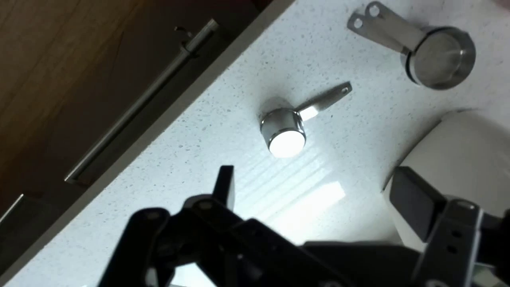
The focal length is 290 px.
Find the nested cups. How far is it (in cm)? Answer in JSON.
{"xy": [442, 59], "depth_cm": 29.4}
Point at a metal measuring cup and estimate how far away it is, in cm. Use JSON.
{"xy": [280, 123], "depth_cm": 33.2}
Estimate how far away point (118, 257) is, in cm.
8.7
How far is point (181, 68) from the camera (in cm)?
37.0
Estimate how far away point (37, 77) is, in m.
1.183
